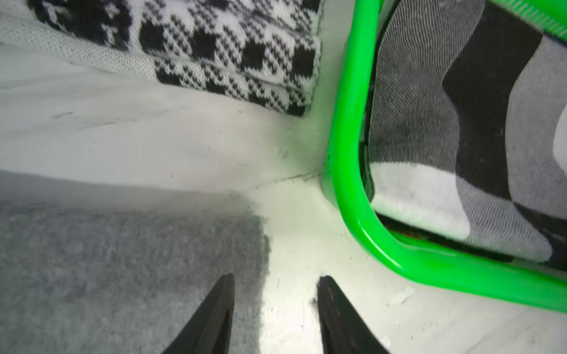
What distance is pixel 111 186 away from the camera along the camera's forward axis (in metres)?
0.16

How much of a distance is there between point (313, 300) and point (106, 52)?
26.8 centimetres

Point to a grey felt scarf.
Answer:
[122,260]

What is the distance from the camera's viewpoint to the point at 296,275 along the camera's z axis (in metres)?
0.19

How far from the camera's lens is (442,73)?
0.19 m

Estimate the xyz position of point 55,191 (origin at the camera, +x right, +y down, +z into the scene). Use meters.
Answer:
(-0.176, 0.013, 0.154)

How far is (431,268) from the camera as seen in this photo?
119mm

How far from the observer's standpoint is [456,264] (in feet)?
0.41

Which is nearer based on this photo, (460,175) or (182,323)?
(182,323)

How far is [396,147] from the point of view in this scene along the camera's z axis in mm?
167

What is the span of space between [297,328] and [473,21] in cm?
32.0

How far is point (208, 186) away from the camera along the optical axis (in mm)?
181

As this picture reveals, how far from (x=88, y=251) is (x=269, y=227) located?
0.13m

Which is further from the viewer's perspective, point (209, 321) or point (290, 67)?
point (290, 67)

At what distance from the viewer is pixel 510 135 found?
0.20 metres

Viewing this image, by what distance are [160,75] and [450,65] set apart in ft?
0.87

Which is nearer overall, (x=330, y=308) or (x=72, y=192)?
(x=330, y=308)

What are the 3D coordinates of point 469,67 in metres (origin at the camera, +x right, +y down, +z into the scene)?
(0.183, -0.097, 0.192)
